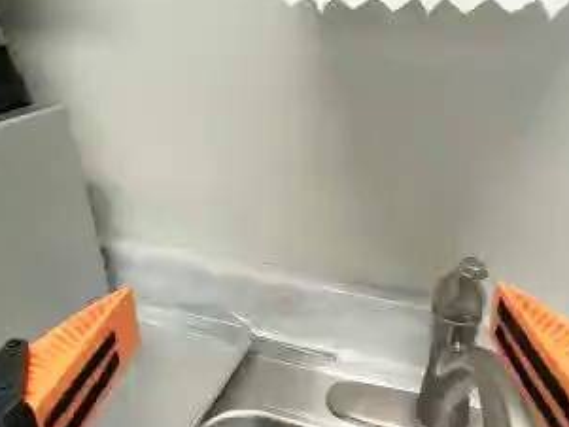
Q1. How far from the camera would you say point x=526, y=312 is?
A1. I'd say 0.152 m.

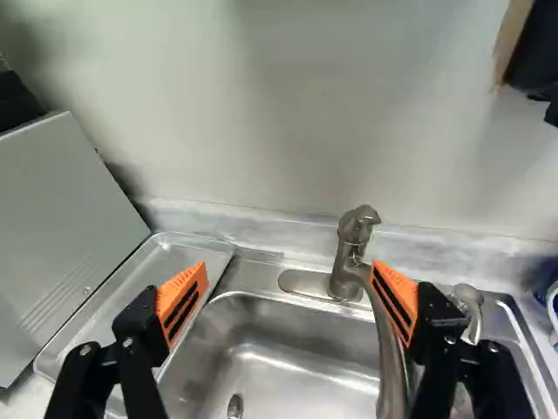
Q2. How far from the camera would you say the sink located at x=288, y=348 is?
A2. I'd say 0.491 m.

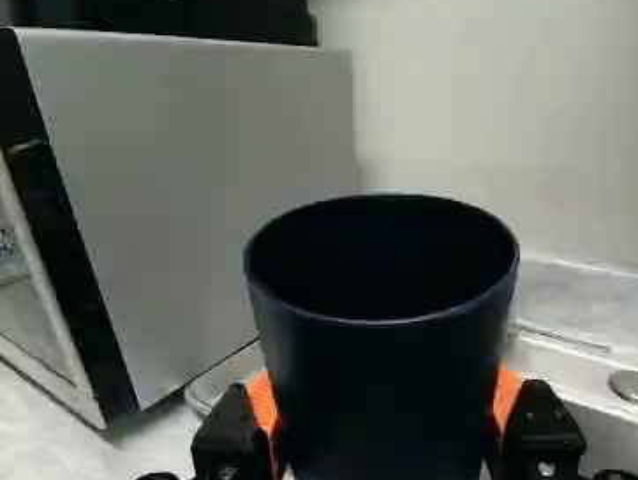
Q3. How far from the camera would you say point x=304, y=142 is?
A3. I'd say 0.488 m.

